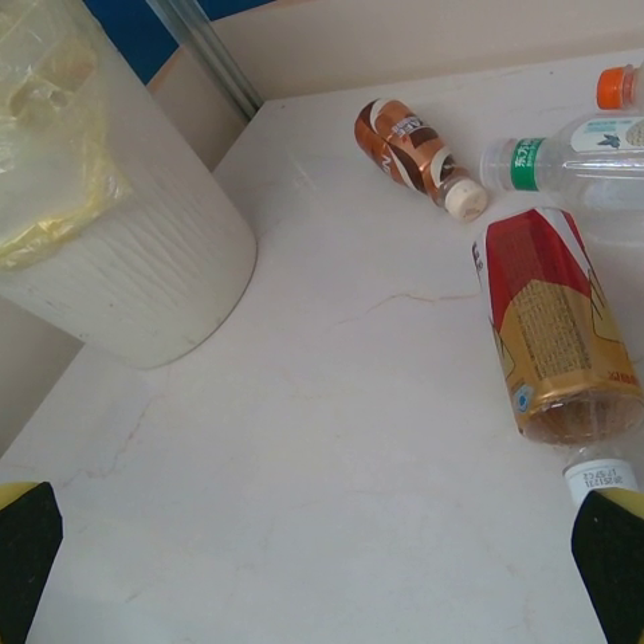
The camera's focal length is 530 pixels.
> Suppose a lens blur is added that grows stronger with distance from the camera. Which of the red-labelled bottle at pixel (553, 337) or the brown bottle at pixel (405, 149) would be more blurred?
the brown bottle
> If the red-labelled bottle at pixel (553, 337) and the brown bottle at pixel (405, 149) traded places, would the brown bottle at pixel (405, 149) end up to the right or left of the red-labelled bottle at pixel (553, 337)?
right
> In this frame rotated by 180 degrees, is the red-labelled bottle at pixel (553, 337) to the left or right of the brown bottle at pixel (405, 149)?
left
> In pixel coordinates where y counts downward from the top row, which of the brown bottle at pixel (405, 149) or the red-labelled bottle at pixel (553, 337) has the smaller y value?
the brown bottle
